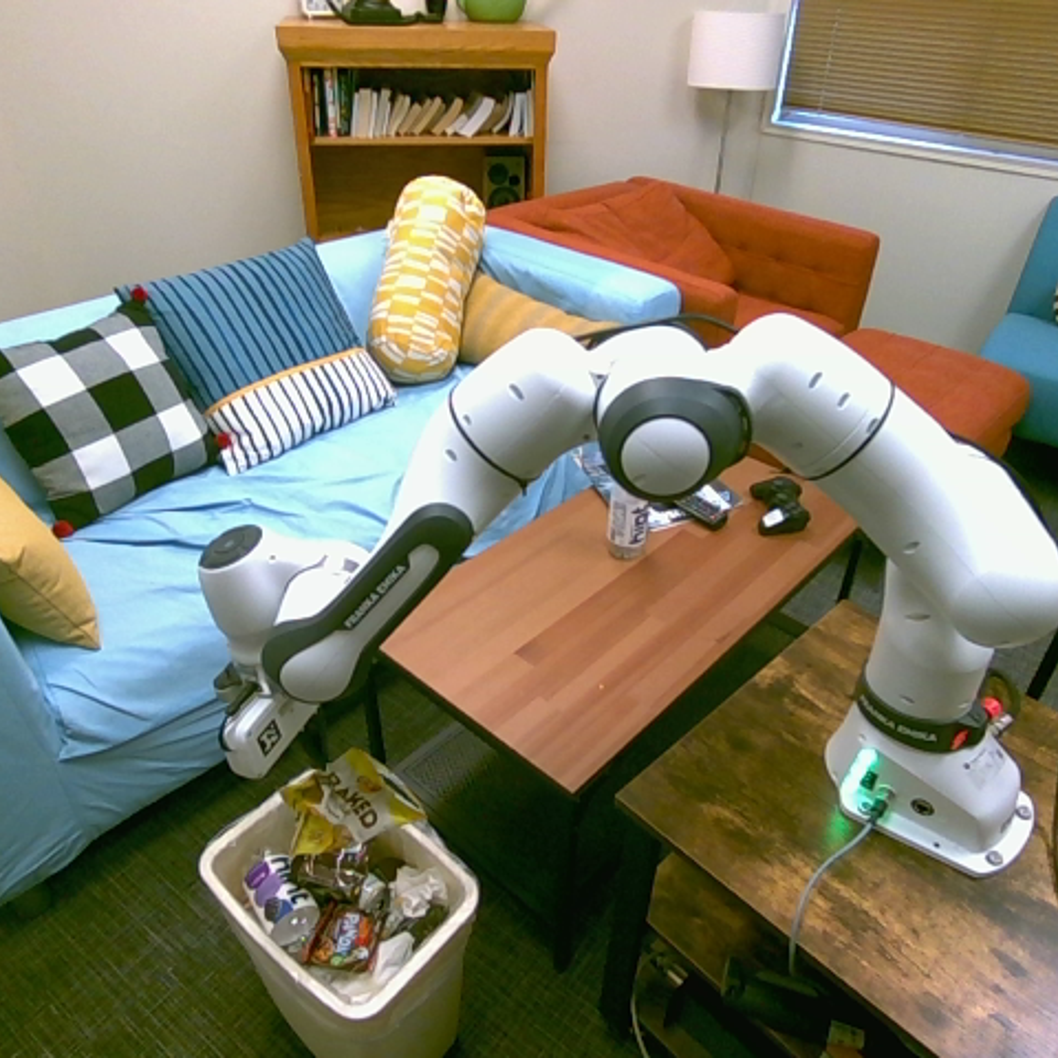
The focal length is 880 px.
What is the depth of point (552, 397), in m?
0.748
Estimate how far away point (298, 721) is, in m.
0.994
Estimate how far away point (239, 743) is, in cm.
92.0
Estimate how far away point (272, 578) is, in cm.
87.5
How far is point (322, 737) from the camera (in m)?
1.055
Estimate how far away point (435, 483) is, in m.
0.773
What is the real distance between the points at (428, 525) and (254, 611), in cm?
23.3
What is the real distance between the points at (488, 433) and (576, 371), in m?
0.093
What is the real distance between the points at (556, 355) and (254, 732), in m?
0.512
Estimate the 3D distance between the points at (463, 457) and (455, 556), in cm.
8.9
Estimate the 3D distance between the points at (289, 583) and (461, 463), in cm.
24.5
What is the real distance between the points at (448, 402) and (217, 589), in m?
0.300
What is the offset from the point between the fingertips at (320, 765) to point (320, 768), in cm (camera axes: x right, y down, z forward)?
0.4, -0.1, -1.5
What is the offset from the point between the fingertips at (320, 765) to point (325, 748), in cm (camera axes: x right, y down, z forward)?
1.0, -2.6, -1.8
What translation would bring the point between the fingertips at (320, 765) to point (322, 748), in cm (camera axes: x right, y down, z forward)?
0.8, -2.7, -2.3
